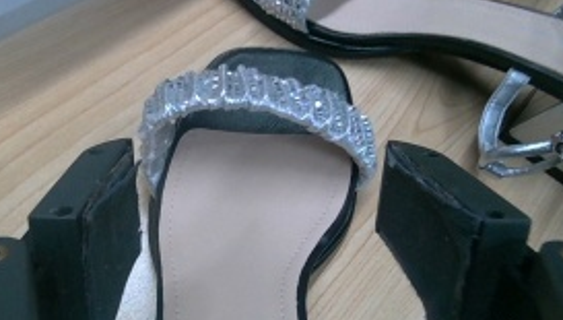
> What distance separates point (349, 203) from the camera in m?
approx. 0.19 meters
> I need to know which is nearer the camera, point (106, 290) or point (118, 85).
point (106, 290)
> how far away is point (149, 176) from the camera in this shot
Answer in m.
approx. 0.18 meters
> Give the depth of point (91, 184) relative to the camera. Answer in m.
approx. 0.08 meters
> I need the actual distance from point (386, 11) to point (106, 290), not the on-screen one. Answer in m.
approx. 0.23 meters
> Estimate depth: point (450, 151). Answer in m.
approx. 0.24 meters
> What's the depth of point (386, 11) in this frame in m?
approx. 0.26 meters
